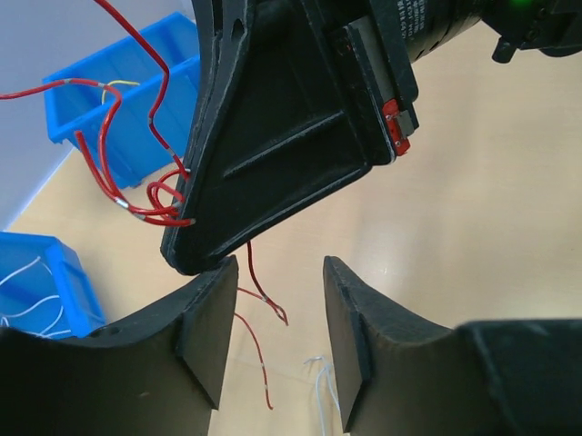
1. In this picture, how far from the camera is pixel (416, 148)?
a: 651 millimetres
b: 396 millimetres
b
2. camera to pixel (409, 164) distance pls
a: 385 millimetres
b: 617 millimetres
a
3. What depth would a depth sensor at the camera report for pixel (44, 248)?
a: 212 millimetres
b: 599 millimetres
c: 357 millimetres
c
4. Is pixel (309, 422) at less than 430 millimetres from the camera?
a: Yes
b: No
a
